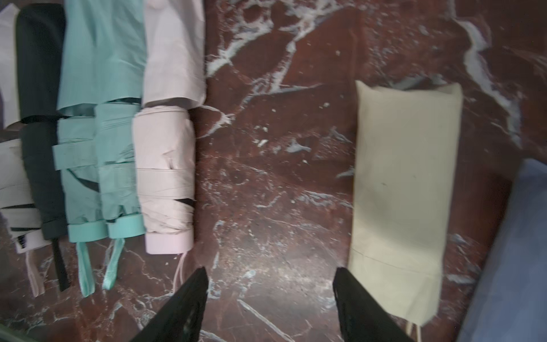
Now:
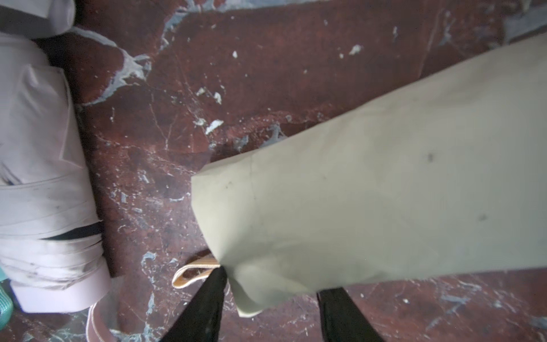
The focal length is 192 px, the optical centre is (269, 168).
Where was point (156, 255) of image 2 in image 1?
[224, 222]
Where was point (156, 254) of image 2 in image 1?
[224, 221]
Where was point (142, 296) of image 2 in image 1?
[211, 254]
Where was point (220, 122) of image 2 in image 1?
[266, 140]
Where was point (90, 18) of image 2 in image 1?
[208, 101]
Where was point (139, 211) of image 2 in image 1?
[218, 193]
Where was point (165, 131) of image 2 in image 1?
[237, 147]
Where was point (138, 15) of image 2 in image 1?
[231, 98]
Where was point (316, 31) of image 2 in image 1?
[309, 98]
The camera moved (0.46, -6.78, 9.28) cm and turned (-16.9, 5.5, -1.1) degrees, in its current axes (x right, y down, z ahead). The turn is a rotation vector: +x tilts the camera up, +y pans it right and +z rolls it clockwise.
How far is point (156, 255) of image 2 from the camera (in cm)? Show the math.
In image 1: (224, 222)
Lens distortion: small, but non-square pixels can throw off triangulation
Estimated depth ~ 13.7 cm
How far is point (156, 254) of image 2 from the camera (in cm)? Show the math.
In image 1: (224, 221)
Lens distortion: small
Corrected for the turn = (224, 221) rotated by (16.9, -5.5, 1.1) degrees = (205, 163)
Parallax in y = 163 - 254 = -91 px
Pixels from centre = 163 - 168 = -5 px
Depth = (focal length * move down - pixels from centre * move ahead) / parallax = (192 * (-6.78) - (-5) * 9.28) / (-91) = (-1301.76 - (-46.4)) / (-91) = -1255.36 / (-91) = 13.8 cm
